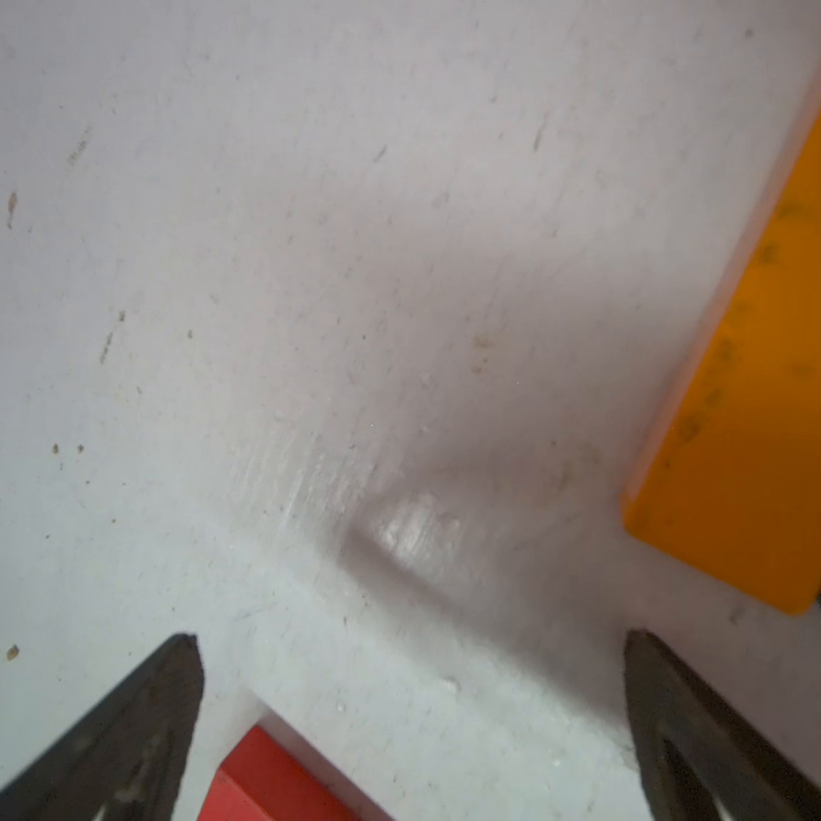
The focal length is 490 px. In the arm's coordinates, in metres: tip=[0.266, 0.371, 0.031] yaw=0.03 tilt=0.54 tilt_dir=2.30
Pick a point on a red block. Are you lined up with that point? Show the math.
Red block: at (262, 789)
Where the gripper would land: (457, 613)
Offset right in the picture ≈ -0.048 m
Offset up in the picture ≈ -0.048 m
Picture right, in the arm's axes = (cos(yaw), sin(yaw)) = (cos(0.03), sin(0.03)) = (1.000, 0.030)
Picture up, in the arm's axes = (-sin(yaw), cos(yaw)) = (-0.030, 1.000)
Move = offset right × picture right + offset up × picture up = -0.048 × (1.000, 0.030) + (-0.048) × (-0.030, 1.000) = (-0.047, -0.049) m
Goal = tip + move = (0.266, 0.371) + (-0.047, -0.049) = (0.219, 0.322) m
Length of the move = √((-0.047)² + (-0.049)²) = 0.068 m
Lined up (within 0.02 m)? 0.068 ≥ 0.02, so no
